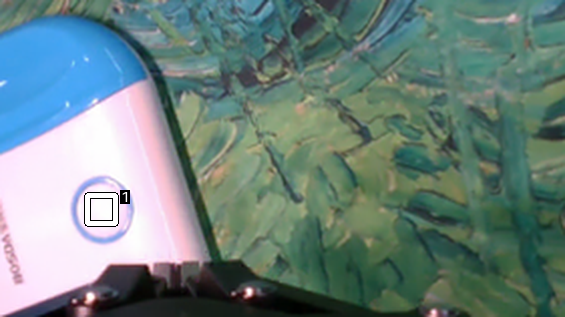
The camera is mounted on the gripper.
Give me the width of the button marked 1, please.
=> 1.0in
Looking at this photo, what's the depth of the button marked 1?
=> 14.3in
